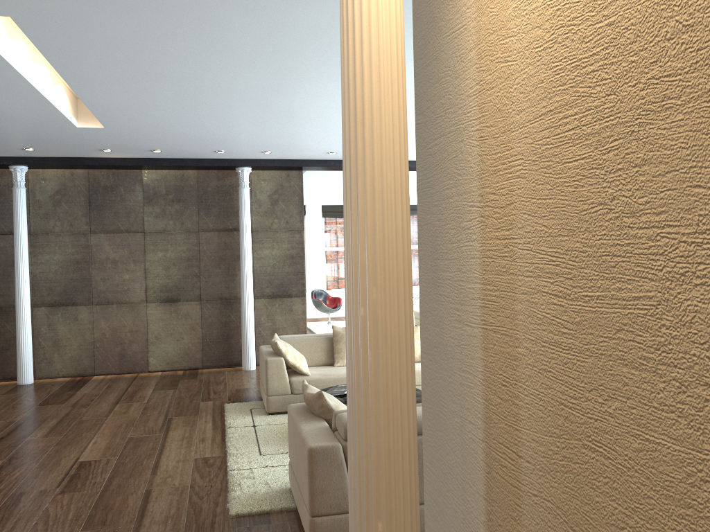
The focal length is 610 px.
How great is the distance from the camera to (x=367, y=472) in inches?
57.5

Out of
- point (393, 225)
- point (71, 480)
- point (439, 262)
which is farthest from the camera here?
point (71, 480)

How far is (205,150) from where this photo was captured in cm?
791

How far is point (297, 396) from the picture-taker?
617 centimetres

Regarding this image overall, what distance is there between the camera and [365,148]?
4.76ft

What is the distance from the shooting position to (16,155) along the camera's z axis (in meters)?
7.91

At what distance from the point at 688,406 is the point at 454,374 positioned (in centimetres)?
91

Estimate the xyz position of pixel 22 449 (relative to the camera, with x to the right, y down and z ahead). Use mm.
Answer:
(-2837, 1571, 5247)

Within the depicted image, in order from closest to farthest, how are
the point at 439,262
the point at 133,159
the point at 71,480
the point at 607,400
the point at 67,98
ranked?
the point at 607,400, the point at 439,262, the point at 71,480, the point at 67,98, the point at 133,159

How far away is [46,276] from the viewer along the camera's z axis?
8.48 meters

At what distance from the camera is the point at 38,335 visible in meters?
8.46

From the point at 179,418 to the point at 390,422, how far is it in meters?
5.22

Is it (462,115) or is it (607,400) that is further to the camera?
(462,115)

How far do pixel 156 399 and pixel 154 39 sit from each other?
4436 millimetres

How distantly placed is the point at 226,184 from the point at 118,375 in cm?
311

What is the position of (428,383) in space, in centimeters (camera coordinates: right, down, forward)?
(24, 38, 200)

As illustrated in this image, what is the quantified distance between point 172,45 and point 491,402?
345 centimetres

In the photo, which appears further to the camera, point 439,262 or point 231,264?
point 231,264

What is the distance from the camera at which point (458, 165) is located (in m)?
1.70

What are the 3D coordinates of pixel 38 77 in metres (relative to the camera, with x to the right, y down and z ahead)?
(-2.58, -1.53, 5.01)

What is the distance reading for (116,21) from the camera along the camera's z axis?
3616 mm

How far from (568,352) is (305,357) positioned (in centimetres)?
567

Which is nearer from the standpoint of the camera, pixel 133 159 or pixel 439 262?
pixel 439 262
